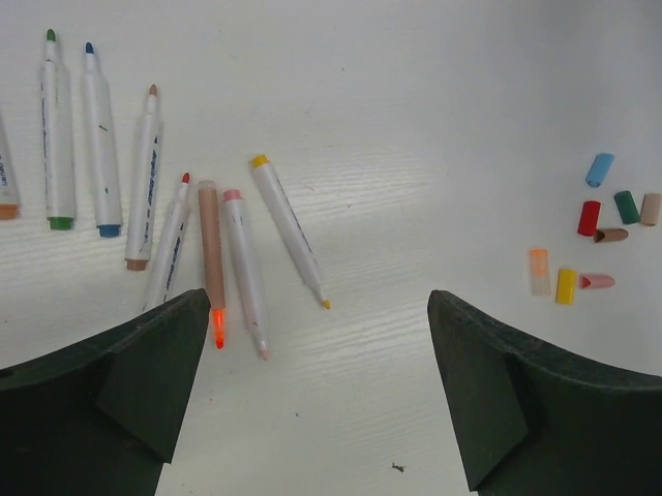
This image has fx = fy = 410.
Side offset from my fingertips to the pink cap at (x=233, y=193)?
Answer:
It comes to 5.8 cm left.
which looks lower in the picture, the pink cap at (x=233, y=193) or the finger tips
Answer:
The finger tips are lower in the picture.
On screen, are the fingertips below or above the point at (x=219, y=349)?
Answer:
The fingertips appear above the point at (x=219, y=349) in the 2D image.
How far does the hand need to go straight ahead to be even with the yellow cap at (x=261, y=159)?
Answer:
The yellow cap at (x=261, y=159) is 13.1 cm ahead.
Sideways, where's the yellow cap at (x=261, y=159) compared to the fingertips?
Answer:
4.1 cm left to line up with the yellow cap at (x=261, y=159).
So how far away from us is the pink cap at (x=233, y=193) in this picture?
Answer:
It's 25.7 cm away.
